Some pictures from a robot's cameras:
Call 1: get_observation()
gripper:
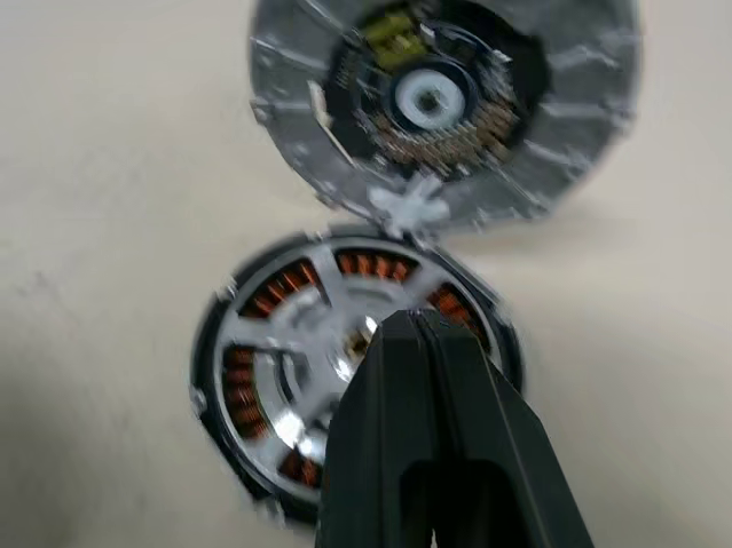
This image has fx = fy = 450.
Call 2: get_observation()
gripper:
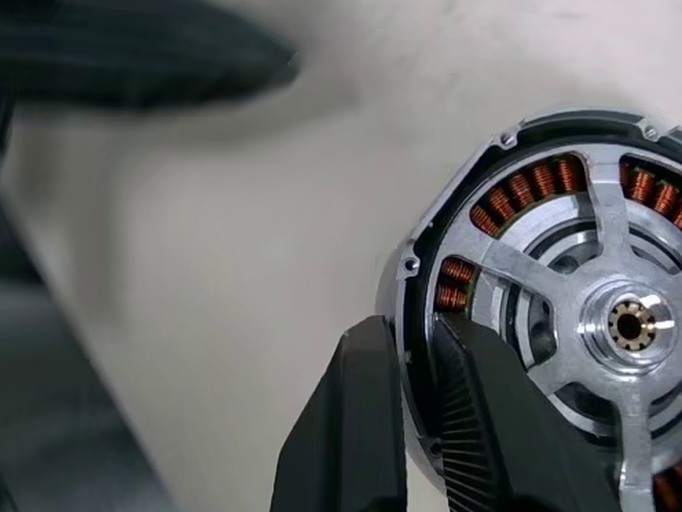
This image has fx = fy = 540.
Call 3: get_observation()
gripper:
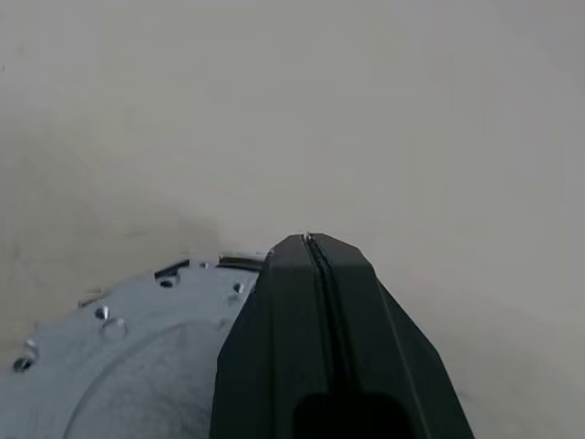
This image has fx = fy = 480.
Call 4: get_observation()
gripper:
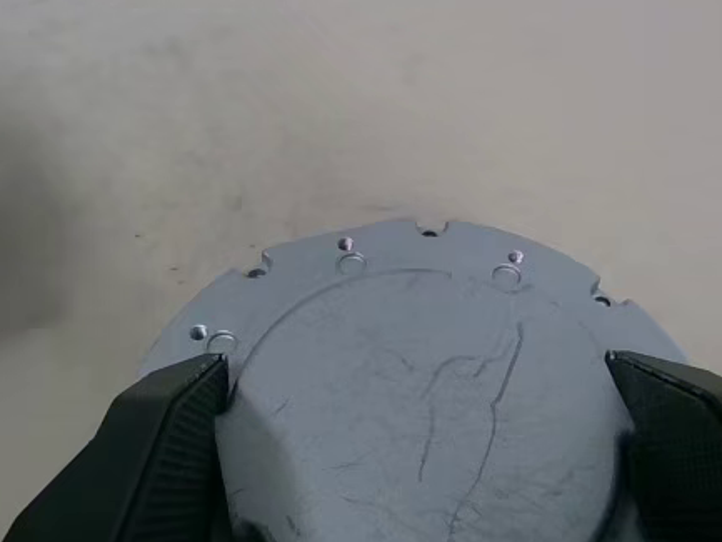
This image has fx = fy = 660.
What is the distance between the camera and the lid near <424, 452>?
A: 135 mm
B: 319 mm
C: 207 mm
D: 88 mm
D
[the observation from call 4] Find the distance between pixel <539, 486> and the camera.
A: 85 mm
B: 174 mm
A
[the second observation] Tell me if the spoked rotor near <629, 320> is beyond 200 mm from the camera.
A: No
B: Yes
A
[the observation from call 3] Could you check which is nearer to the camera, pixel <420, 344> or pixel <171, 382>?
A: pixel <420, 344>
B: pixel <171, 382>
A
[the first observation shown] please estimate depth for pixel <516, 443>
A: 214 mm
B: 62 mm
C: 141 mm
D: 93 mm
B
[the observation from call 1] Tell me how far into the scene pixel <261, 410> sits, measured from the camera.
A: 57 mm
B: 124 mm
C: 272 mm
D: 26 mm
B
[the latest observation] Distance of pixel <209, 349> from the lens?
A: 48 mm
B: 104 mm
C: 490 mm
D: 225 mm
B
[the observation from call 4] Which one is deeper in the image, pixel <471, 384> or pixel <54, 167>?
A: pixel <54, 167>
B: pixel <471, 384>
A
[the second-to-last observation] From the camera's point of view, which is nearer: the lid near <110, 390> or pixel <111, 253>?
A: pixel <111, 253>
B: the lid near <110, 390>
B
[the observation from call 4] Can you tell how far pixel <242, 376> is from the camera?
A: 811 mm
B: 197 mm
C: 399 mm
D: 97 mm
D
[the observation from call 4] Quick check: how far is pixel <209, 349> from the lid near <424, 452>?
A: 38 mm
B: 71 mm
A
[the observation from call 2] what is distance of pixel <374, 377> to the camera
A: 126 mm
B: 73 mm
B
